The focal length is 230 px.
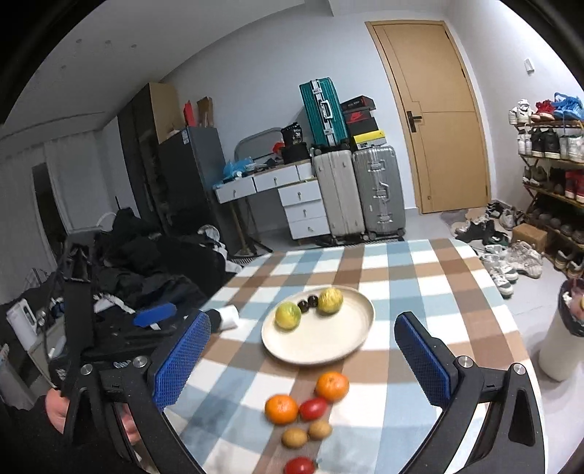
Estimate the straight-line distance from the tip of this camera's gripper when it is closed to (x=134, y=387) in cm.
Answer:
9.9

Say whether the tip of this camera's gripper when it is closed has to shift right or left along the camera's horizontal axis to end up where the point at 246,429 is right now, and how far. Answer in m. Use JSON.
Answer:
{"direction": "left", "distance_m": 0.074}

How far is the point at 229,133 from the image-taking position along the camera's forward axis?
2231 mm

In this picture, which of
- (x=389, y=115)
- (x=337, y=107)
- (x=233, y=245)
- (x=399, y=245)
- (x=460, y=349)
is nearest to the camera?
(x=460, y=349)

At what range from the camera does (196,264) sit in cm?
84.5

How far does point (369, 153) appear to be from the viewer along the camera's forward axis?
1.565 metres

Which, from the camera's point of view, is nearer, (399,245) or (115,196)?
(399,245)

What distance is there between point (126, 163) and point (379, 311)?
3.329 m

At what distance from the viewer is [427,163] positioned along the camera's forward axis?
1.915m

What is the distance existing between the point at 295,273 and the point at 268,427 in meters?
0.430

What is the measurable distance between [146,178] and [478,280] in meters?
3.113

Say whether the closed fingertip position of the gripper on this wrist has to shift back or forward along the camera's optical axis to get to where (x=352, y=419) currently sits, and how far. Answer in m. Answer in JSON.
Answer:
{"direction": "forward", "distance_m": 0.079}

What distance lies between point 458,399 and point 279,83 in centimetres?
261.6

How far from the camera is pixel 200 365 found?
35.0 cm

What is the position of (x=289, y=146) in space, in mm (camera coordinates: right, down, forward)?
(-104, -896, 1752)

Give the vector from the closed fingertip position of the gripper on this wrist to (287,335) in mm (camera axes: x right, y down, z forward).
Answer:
(-28, 113, 254)

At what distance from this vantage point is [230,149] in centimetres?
230.7

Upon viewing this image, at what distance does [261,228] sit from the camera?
260.3 centimetres

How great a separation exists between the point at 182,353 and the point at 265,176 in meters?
1.929

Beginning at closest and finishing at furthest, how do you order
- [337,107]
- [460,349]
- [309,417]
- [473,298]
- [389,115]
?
[309,417]
[460,349]
[473,298]
[337,107]
[389,115]

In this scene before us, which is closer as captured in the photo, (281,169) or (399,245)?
(399,245)

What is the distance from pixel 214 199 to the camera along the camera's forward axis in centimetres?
210.5

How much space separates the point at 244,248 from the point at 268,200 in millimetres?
592

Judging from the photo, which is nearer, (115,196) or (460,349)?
(460,349)

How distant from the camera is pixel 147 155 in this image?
2.052 m

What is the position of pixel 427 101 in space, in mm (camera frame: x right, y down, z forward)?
(1275, -1530, 1625)

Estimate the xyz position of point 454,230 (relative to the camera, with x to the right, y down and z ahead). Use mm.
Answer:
(1317, -187, 1606)
